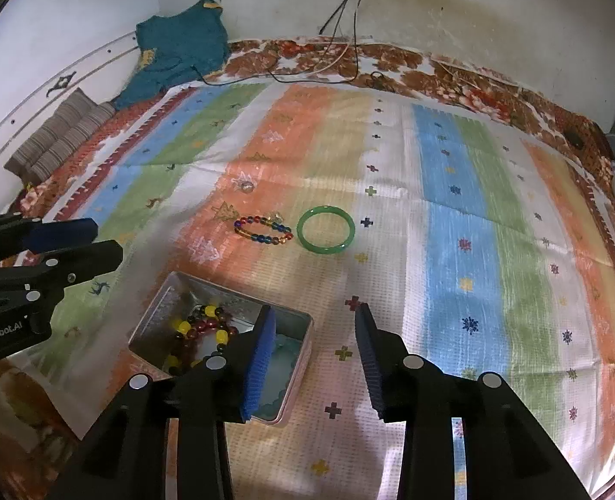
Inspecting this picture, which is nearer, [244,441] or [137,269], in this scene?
[244,441]

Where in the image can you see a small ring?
(246, 186)

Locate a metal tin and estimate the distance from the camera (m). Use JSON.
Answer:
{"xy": [158, 296], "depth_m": 0.211}

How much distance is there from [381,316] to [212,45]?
105.0 centimetres

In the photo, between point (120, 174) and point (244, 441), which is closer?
point (244, 441)

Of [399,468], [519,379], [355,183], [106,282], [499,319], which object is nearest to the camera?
[399,468]

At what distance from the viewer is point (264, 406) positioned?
211mm

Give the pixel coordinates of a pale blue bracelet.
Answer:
(279, 364)

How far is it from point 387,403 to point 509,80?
1.135 meters

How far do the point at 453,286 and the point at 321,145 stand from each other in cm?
31.5

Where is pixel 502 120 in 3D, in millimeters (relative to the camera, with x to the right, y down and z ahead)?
(577, -390, 564)

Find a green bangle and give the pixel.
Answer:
(327, 235)

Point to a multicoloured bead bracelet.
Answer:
(262, 230)

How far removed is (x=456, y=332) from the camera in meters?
0.247

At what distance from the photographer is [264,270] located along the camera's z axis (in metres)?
0.302

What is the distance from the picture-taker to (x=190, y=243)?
1.034ft

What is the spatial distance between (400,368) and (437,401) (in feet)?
0.061

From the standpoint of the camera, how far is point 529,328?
0.794 feet

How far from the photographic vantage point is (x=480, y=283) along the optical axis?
283 mm

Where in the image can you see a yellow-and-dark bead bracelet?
(199,323)

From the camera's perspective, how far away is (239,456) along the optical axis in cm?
17.4

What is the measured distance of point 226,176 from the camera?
39.6 centimetres

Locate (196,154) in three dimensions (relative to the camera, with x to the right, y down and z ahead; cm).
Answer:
(-20.4, -17.3, 43.4)
